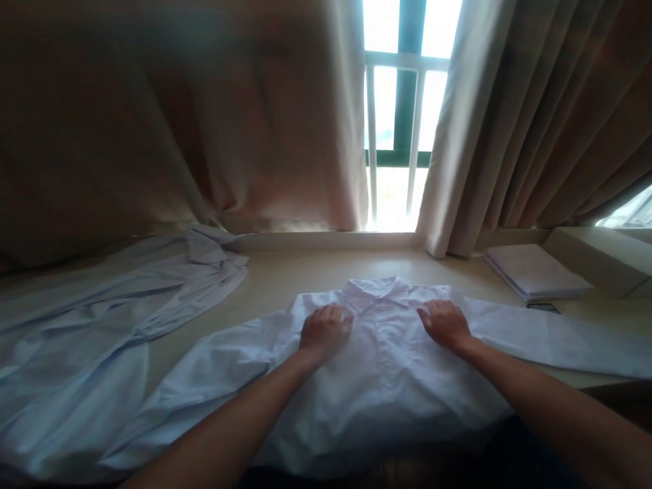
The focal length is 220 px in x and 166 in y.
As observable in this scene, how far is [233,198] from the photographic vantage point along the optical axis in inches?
32.23

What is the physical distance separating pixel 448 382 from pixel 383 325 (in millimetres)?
188

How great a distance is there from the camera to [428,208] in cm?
62.9

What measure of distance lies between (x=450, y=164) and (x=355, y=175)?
282 mm

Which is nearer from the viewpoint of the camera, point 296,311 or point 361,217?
point 296,311

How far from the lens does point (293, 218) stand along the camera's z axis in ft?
2.819

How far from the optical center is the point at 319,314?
1.544 feet

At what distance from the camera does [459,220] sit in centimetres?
57.4

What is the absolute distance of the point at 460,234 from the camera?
604 millimetres

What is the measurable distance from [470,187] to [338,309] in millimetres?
536

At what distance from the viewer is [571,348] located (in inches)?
12.45

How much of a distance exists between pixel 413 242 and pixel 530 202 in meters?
0.473

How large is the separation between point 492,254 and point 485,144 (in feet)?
1.508

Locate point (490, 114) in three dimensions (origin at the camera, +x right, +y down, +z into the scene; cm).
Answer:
(35.3, -39.0, 39.3)

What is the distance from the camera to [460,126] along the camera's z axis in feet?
1.467

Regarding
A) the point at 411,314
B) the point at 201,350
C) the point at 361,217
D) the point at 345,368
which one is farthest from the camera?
the point at 361,217

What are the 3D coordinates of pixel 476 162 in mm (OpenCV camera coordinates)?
(369, -282, 462)

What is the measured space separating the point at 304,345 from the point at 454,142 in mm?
693

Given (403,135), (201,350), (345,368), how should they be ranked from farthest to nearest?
(403,135), (201,350), (345,368)

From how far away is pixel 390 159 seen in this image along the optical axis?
737 millimetres

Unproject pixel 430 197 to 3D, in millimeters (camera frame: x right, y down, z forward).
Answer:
(314, -196, 605)

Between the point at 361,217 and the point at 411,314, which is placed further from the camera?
the point at 361,217

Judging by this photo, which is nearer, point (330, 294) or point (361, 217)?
point (330, 294)
